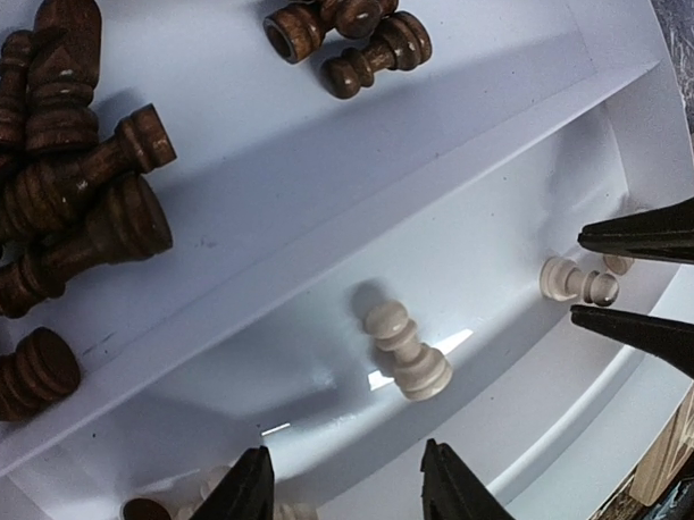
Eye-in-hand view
Operator: Of the point at (431, 238) and the point at (619, 151), which lies nearer to the camera?
Robot: point at (431, 238)
Operator: How much distance lies between the point at (375, 85) and the point at (591, 413), point to point (mm)? Leave out the unit.
Robot: 184
Operator: Say how much deeper the point at (345, 174) sits than the point at (140, 76). Measure in mm. Leave out the unit.
Robot: 22
Operator: Which one is more in the foreground, the point at (591, 413) or the point at (618, 513)?
Robot: point at (591, 413)
Operator: For the log: distance between the point at (140, 76) and the point at (619, 151) (mm)? Leave out the unit.
Robot: 180
Operator: So how far is the point at (618, 513) from the point at (345, 174) (mm)? Leave out the unit.
Robot: 371
Operator: How far away from the viewer does the point at (375, 85) sit (mm)? Leave out the unit.
Robot: 96
